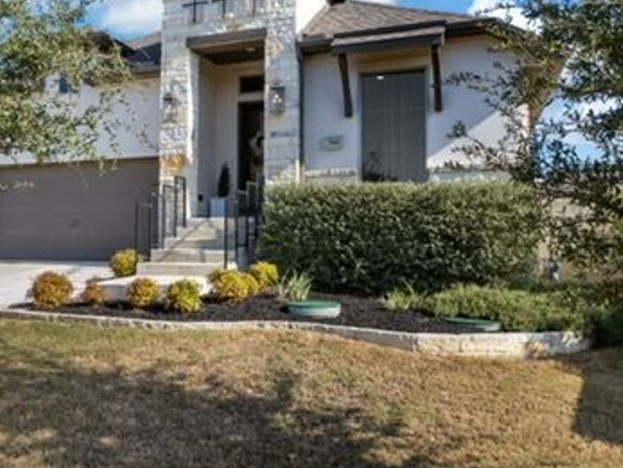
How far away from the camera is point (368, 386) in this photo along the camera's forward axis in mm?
5547

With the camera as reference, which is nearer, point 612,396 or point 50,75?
point 50,75

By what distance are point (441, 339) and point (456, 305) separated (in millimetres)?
1011

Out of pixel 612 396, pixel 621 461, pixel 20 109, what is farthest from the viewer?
pixel 612 396

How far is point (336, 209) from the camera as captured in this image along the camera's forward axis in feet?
31.0

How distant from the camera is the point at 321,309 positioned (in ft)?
24.3

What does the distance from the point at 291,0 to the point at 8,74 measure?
31.4 ft

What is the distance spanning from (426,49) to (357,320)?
6564 mm

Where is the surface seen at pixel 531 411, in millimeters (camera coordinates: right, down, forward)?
(1760, 1426, 5197)

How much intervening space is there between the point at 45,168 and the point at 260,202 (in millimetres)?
6118

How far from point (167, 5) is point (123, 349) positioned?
29.8 feet

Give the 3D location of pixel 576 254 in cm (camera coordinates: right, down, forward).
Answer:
(131, 10, 322)

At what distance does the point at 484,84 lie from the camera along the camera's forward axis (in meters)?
3.86

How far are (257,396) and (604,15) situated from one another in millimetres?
3751

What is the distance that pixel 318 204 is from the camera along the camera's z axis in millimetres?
9549

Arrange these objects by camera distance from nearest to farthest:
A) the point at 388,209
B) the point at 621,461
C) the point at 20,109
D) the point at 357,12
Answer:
the point at 20,109, the point at 621,461, the point at 388,209, the point at 357,12

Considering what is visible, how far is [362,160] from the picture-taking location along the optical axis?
12.3m

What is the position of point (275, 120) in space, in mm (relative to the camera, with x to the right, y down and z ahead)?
(-733, -2278, 12268)

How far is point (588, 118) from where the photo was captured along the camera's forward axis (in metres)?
2.94

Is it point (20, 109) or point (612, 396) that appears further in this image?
point (612, 396)

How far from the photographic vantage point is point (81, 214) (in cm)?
1447

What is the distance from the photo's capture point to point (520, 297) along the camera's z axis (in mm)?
7544
